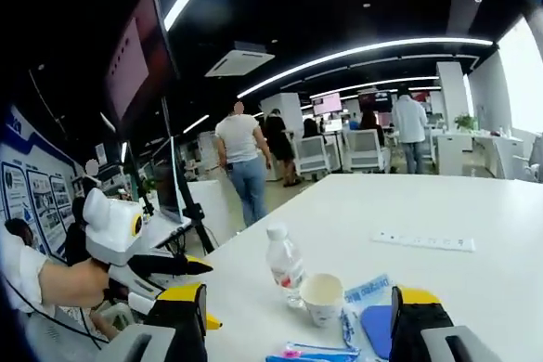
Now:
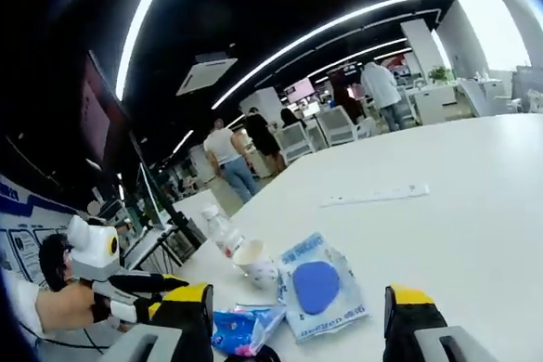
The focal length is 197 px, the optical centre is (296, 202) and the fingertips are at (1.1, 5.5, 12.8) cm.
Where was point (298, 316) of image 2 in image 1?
out of view
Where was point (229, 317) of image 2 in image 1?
out of view
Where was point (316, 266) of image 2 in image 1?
[385, 311]
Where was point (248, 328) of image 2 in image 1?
out of view
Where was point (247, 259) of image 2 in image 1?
[321, 298]
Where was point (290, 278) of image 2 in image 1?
[358, 321]
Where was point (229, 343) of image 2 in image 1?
out of view
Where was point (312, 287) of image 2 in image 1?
[384, 333]
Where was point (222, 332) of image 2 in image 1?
out of view
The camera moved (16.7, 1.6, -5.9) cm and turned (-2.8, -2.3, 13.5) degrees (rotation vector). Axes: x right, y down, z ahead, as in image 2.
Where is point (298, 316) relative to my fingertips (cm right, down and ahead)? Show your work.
Same point in image 1: out of view, so can't triangulate
Depth by eye ≈ 25.9 cm
Right of the camera ≈ 0.2 cm
Down from the camera ≈ 17.1 cm
From the fingertips = (right, down, depth) - fingertips = (0.2, 17.1, 25.9) - (1.1, 5.5, 12.8) = (-0.9, 11.6, 13.1) cm
Between the fingers? no
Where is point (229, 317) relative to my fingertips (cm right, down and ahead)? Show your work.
Same point in image 1: out of view, so can't triangulate
Depth by eye ≈ 27.7 cm
Right of the camera ≈ -11.3 cm
Down from the camera ≈ 19.4 cm
From the fingertips = (right, down, depth) - fingertips = (-11.3, 19.4, 27.7) - (1.1, 5.5, 12.8) = (-12.4, 13.9, 14.9) cm
Between the fingers? no
